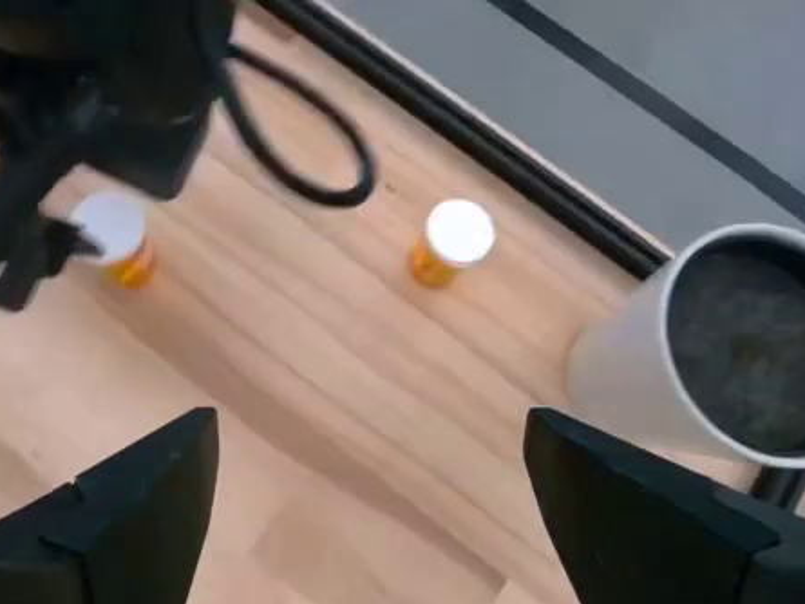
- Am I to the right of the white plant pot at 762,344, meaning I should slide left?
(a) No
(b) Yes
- (a) No
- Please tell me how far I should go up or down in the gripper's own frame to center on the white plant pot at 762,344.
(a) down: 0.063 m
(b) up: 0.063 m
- (a) down: 0.063 m
